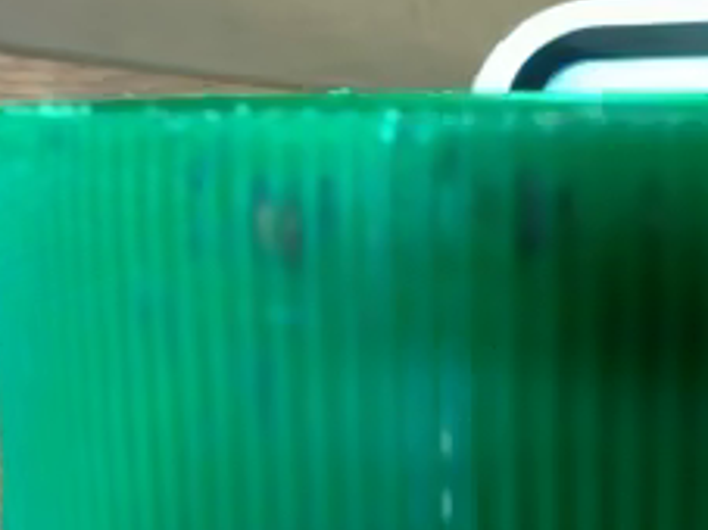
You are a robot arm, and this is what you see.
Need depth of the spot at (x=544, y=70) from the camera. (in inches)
6.7 in.

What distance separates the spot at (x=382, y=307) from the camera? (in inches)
2.0 in.

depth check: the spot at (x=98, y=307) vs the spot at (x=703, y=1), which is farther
The spot at (x=703, y=1).

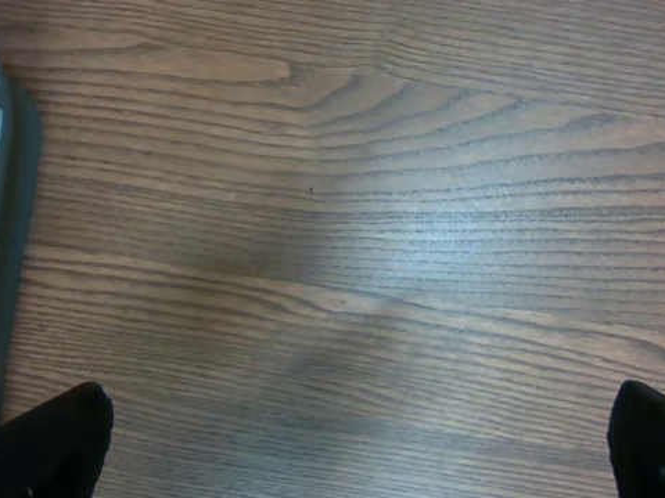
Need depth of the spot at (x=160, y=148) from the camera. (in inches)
10.0 in.

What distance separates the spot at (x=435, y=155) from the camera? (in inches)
9.9 in.

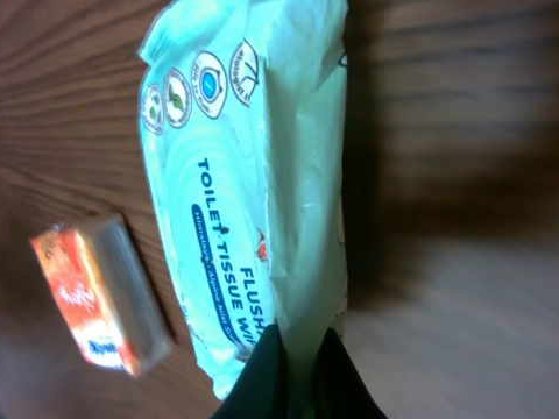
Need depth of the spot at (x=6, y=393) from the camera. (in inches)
18.3 in.

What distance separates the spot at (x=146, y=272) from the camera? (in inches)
7.6 in.

